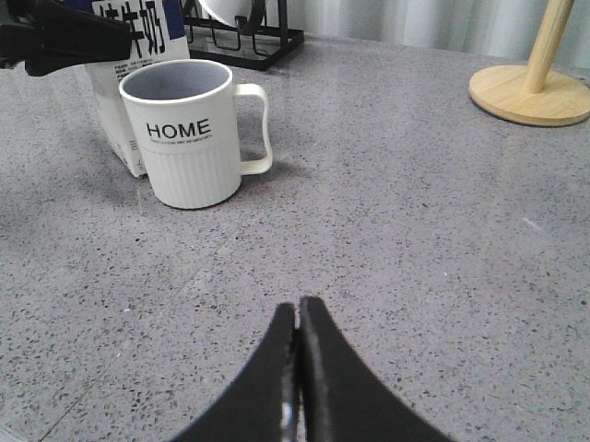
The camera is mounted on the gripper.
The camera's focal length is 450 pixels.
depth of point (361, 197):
384mm
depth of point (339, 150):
443mm
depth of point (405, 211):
370mm
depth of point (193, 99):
301mm
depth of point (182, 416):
236mm
